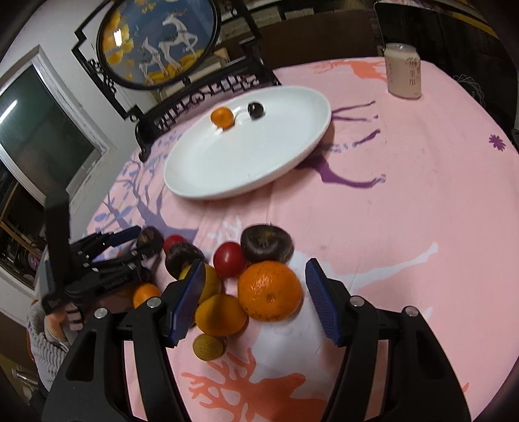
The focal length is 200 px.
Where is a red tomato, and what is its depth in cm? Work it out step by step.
Pixel: (229, 263)
Edges: (222, 244), (235, 277)
Span in pixels = sqrt((235 - 222)^2 + (277 - 244)^2) = 35 px
Real span: about 3.0 cm
Distance from the camera = focal length * real span / span in pixels = 200 * 3.0 / 35 = 17.1 cm
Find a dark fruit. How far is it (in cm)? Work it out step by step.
Pixel: (263, 242)
Edges: (240, 243), (293, 243)
Span in pixels = 293 - 240 = 53 px
Real span: about 4.2 cm
Distance from the camera = focal length * real span / span in pixels = 200 * 4.2 / 53 = 15.8 cm
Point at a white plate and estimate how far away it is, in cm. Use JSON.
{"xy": [211, 163], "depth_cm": 28.3}
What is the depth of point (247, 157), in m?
0.255
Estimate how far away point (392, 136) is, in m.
0.187
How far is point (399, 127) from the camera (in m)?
0.190
